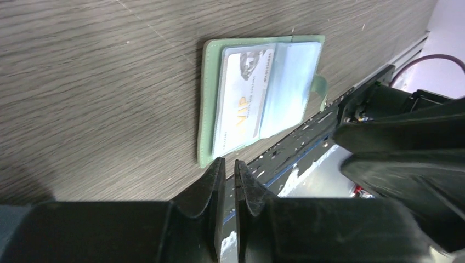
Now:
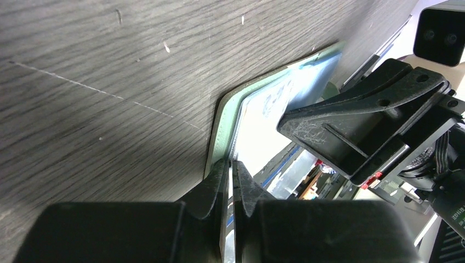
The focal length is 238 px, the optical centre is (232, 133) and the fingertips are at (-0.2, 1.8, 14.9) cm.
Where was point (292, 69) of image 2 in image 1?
[267, 41]
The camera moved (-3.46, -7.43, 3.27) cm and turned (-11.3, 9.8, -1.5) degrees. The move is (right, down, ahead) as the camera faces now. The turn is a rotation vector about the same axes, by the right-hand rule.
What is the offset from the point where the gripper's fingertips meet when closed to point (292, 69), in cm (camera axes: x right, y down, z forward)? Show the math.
Same point in image 1: (267, 41)
Lens distortion: small
With the camera's turn undone = (267, 41) rotated by (11.3, -9.8, 1.5) degrees = (231, -16)
Disparity in y = -16 - 69 = -85 px
Pixels from centre = -16 - 133 = -149 px
Depth = (focal length × move down - pixels from centre × move ahead) / disparity = (238 × (-7.43) - (-149) × 3.27) / (-85) = (-1768.34 - (-487.23)) / (-85) = -1281.11 / (-85) = 15.1 cm
Right of the camera = (x - centre x) × depth / focal length = (292 - 232) × 15.1 / 238 = 3.8 cm
Down from the camera = (y - centre y) × depth / focal length = (69 - 133) × 15.1 / 238 = -4.1 cm
Offset = (right, down, depth) - fingertips = (3.8, -4.1, 15.1) - (-0.2, 1.8, 14.9) = (4.0, -5.9, 0.2) cm
Would closing now pinch that exact spot? no
